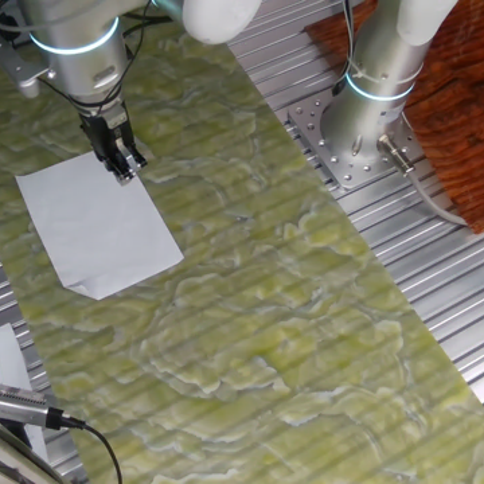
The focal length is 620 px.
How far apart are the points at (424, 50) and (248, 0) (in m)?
0.48
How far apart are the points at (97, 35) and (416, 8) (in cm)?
47.7
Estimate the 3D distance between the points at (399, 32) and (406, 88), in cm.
14.2
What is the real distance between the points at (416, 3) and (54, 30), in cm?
51.7
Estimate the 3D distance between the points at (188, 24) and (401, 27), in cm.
45.2
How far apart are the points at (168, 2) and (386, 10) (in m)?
0.45
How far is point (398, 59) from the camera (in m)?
1.00
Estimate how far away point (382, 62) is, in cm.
100.9
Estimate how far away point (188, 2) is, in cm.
59.5
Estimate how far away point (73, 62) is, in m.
0.69
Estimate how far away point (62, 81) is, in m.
0.72
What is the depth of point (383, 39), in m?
0.97
